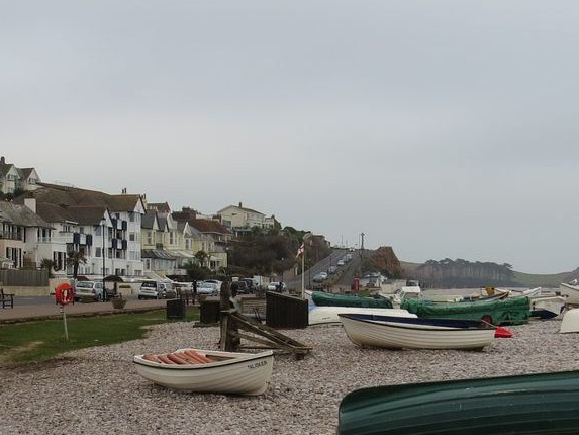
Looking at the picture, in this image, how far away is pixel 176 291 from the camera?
212ft

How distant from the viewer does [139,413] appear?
1650 cm

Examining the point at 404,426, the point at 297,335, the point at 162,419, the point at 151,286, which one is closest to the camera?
the point at 404,426

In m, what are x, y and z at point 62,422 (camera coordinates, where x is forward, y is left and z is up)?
(15.71, 3.30, -2.97)

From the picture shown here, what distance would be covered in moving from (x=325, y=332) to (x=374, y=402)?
1973 cm

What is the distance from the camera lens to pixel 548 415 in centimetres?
1346

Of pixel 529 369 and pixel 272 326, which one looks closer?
pixel 529 369

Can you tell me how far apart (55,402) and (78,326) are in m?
17.0

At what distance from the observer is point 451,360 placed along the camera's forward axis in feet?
79.7

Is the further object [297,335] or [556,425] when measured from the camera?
[297,335]

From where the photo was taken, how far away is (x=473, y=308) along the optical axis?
134 ft

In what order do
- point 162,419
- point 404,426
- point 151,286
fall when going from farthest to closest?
point 151,286 → point 162,419 → point 404,426

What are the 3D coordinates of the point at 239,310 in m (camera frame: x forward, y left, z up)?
(39.34, 1.80, -3.33)

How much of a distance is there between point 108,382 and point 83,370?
231cm

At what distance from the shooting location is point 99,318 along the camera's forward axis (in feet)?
134

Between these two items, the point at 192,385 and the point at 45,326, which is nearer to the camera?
the point at 192,385

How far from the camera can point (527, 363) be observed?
23.6 metres

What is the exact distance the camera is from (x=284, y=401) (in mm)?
18014

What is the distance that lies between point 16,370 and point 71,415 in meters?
6.75

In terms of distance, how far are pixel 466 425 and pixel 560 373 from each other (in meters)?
1.84

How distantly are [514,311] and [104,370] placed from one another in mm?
23424

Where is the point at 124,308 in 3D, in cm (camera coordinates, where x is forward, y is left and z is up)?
(4739, 720, -395)

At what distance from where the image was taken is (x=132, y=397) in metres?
18.1
